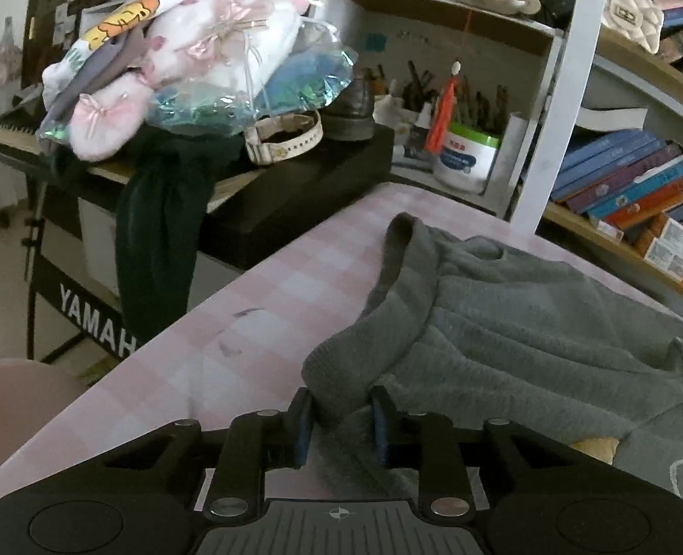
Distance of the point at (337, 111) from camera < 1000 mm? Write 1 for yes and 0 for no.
1

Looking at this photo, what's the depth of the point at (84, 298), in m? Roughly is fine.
0.74 m

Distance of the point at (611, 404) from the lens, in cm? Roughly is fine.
19 cm

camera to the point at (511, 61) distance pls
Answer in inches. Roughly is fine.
25 in

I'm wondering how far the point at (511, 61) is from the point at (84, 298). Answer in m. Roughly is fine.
1.08 m

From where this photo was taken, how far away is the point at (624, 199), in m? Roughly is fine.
0.47 m

